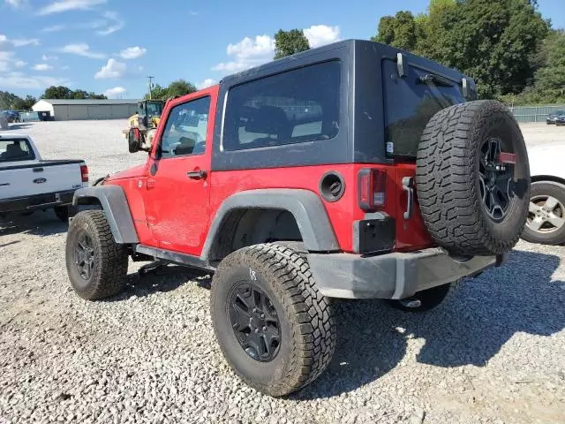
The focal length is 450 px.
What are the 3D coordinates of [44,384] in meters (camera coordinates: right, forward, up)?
(-1.57, 2.98, -1.14)

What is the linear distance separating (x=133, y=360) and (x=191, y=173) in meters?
1.43

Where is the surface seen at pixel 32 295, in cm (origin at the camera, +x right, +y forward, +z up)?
(-264, 475, -88)

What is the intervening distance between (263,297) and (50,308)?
2.71 meters

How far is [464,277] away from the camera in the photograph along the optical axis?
3.04 m

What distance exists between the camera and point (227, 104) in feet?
10.8

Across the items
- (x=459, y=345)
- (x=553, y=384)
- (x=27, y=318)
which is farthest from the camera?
(x=27, y=318)

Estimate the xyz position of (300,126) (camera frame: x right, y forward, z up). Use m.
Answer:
(0.11, 2.78, 0.53)

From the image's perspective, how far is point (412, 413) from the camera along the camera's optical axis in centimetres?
261

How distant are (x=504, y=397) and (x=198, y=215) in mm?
2384

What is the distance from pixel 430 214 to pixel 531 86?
187ft

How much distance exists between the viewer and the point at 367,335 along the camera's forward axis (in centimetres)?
360

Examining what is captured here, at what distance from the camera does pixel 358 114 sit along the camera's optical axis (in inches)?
96.4

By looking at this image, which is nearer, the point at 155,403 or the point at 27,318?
the point at 155,403

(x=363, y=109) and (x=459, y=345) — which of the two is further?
(x=459, y=345)

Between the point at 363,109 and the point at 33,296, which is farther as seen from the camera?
the point at 33,296

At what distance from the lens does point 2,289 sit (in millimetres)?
4977

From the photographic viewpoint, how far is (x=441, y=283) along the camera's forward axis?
264 cm

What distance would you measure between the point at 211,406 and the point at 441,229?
1.72m

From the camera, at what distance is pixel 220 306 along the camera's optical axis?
2.98m

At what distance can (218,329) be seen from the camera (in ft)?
9.89

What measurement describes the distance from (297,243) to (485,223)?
117 cm

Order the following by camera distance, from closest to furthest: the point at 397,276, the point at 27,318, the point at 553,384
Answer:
the point at 397,276, the point at 553,384, the point at 27,318
